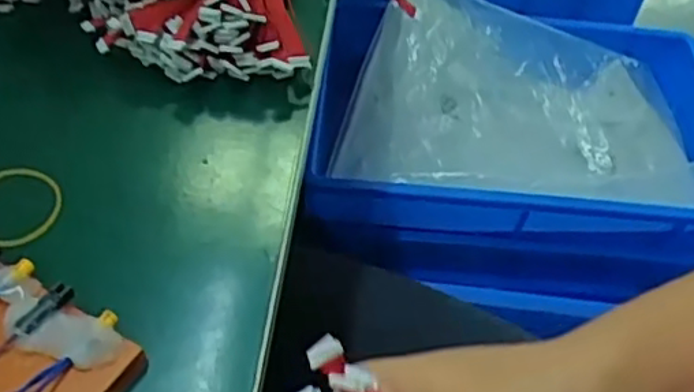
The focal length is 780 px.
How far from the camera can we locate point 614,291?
803mm

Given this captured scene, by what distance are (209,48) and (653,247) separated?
0.51 m

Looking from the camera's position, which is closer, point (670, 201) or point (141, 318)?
point (141, 318)

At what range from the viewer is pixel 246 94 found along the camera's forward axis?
44.9 cm

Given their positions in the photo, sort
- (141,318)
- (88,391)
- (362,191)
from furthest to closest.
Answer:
(362,191)
(141,318)
(88,391)

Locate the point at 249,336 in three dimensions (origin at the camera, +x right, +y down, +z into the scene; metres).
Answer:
(-0.043, 0.062, 0.343)

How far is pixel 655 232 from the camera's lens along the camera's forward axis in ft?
2.47

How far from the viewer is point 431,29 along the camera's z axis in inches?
32.42

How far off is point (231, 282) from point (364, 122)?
49.4 cm

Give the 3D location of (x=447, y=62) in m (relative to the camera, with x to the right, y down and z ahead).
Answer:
(0.107, -0.143, 0.834)

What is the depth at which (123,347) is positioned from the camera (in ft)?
1.05

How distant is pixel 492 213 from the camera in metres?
0.74

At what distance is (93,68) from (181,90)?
0.06m

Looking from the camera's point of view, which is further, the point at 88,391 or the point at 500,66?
the point at 500,66

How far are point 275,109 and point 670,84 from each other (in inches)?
24.37

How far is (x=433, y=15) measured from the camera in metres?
0.83

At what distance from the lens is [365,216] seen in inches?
30.26

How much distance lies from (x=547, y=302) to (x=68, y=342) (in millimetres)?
481

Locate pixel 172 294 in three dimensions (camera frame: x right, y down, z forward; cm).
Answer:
(-8.1, 4.6, 36.0)

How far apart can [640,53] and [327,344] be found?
2.450 feet

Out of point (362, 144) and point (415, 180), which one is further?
point (362, 144)

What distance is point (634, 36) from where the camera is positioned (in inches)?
35.20

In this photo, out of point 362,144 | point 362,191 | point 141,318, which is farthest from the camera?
point 362,144
